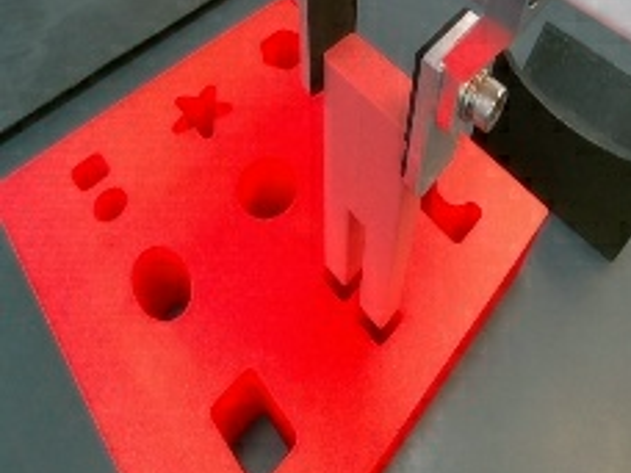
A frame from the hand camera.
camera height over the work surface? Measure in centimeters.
24.5 cm.
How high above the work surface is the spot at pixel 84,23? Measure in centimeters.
2.8 cm.
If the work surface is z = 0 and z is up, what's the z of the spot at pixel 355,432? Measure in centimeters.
4.9 cm.
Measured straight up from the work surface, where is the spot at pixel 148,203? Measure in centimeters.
4.9 cm.
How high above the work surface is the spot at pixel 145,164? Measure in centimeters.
4.9 cm.
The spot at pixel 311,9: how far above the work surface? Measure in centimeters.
16.6 cm.
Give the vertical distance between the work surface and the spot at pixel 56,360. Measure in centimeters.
0.0 cm.
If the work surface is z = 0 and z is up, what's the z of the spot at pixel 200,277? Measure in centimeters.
4.9 cm.
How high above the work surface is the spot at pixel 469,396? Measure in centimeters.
0.0 cm.
